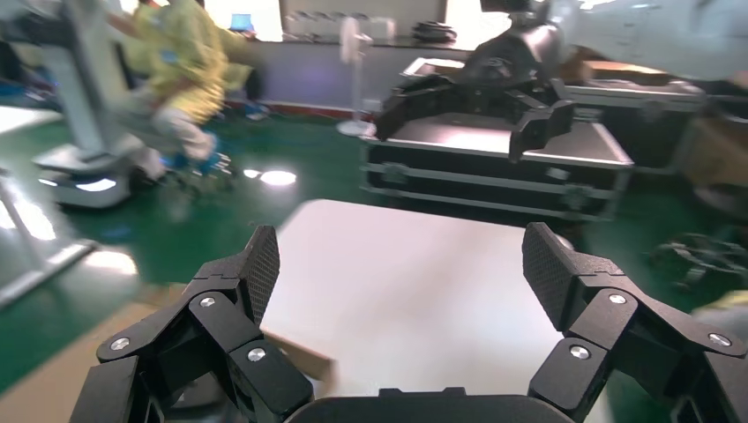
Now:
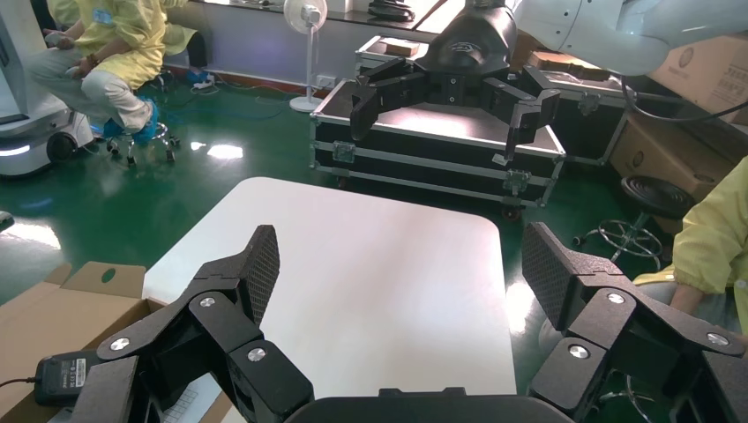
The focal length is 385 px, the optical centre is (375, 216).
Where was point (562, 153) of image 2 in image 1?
[629, 164]
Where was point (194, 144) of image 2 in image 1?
[250, 172]
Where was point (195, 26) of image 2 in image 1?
[251, 63]
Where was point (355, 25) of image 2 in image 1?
[400, 49]
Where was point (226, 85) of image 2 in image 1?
[279, 116]
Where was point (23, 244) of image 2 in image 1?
[104, 269]
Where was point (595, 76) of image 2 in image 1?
[655, 81]
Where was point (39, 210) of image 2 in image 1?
[119, 238]
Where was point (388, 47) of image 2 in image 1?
[433, 68]
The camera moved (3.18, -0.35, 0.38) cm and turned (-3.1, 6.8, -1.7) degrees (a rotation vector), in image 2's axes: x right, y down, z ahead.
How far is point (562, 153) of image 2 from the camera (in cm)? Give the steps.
Match in image 1: (629, 164)
Lens distortion: small
Corrected for the turn = (629, 164) rotated by (3.1, -6.8, 1.7) degrees = (571, 153)
Shift in x = 571 - 562 = 9 px, too small to triangulate
Depth by eye ≈ 166.8 cm
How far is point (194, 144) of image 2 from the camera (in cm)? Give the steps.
Match in image 1: (250, 172)
Lens distortion: small
Corrected for the turn = (250, 172) rotated by (3.1, -6.8, 1.7) degrees = (198, 143)
Shift in x = 198 - 194 = 4 px, too small to triangulate
Depth by eye ≈ 223.9 cm
